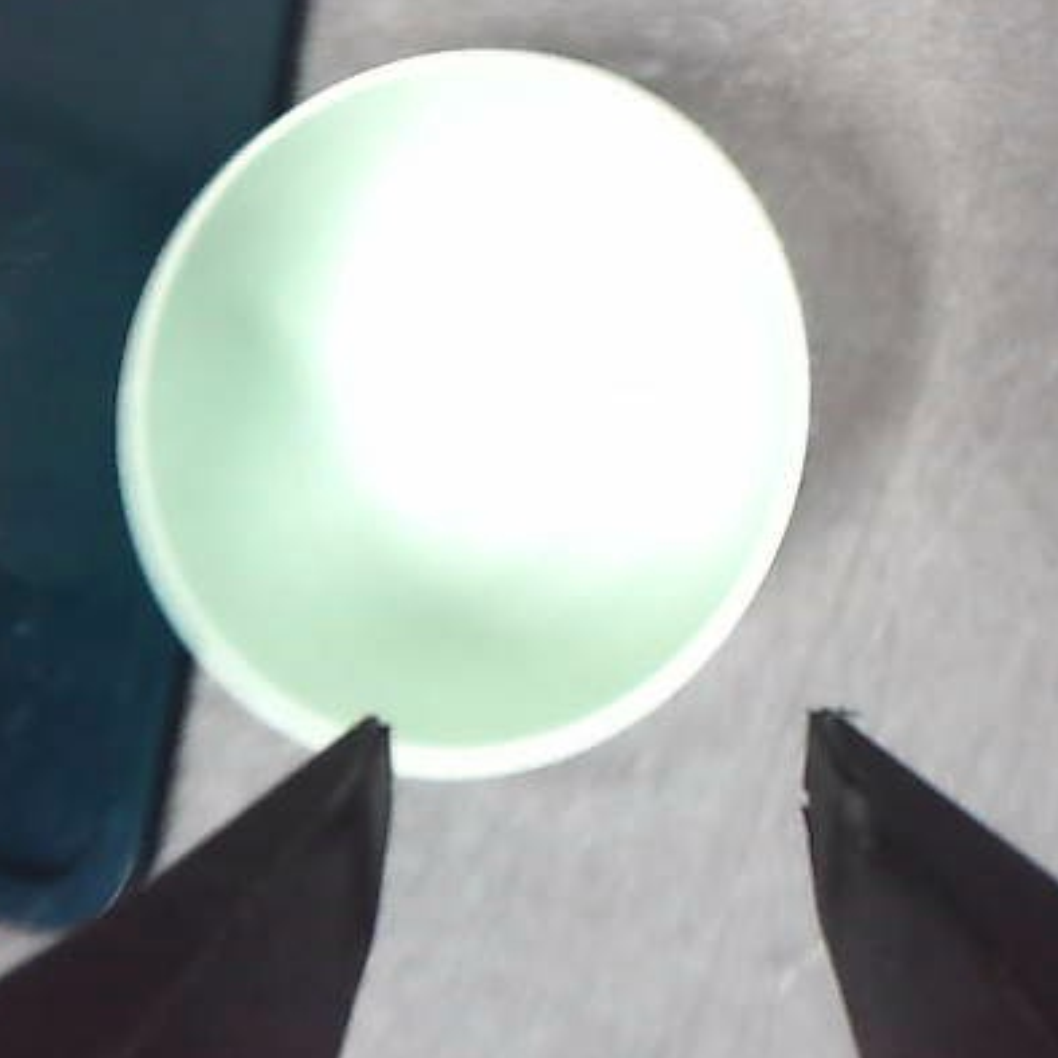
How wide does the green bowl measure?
About 137mm, judging by the image.
